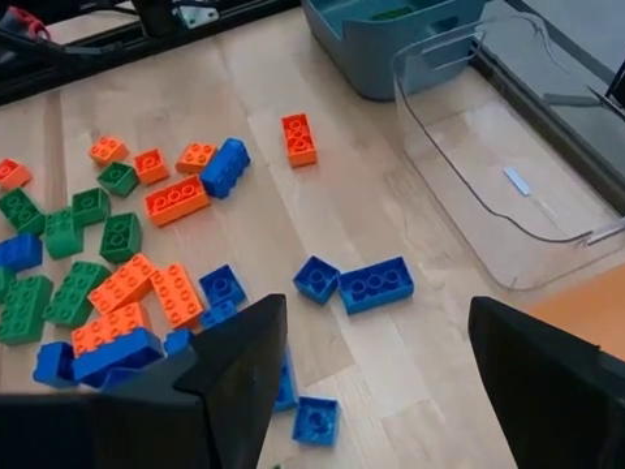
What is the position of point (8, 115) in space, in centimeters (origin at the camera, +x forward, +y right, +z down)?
(63.4, -43.2, -17.0)

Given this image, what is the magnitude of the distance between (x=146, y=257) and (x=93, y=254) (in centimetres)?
6.3

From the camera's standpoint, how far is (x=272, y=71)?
602 mm

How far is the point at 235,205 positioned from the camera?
479 mm

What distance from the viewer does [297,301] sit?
1.325 feet

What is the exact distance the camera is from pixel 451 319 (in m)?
0.370

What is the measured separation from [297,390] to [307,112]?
34.1cm

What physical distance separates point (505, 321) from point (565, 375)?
0.021m

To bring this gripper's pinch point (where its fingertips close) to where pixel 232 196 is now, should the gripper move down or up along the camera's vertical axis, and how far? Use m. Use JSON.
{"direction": "up", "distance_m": 0.063}

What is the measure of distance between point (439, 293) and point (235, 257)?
0.678ft

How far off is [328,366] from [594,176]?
329mm

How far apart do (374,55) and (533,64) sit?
0.653 ft

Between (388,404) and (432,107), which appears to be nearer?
(388,404)

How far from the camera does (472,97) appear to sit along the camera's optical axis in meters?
0.516

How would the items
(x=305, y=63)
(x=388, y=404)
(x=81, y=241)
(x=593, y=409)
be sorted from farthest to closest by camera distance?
(x=305, y=63)
(x=81, y=241)
(x=388, y=404)
(x=593, y=409)

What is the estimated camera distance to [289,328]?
0.390 metres

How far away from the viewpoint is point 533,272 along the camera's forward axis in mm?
381

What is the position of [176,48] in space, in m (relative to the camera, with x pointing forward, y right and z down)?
(0.666, -0.207, -0.285)

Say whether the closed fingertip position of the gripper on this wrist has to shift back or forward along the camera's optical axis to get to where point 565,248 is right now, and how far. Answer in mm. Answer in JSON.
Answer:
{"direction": "forward", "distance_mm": 185}

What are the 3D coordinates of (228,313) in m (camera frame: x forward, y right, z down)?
(0.389, -0.075, 0.071)

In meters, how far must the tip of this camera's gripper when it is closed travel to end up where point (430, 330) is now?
0.282

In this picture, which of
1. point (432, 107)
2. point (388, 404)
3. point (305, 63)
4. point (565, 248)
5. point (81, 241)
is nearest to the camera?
point (565, 248)

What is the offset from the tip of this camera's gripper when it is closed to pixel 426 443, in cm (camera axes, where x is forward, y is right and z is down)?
(21.3, 7.0, 14.3)

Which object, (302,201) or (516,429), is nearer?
(516,429)

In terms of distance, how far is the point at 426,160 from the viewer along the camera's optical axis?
472 millimetres

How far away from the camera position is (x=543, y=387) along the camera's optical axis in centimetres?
7.2

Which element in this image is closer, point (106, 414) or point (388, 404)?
point (106, 414)
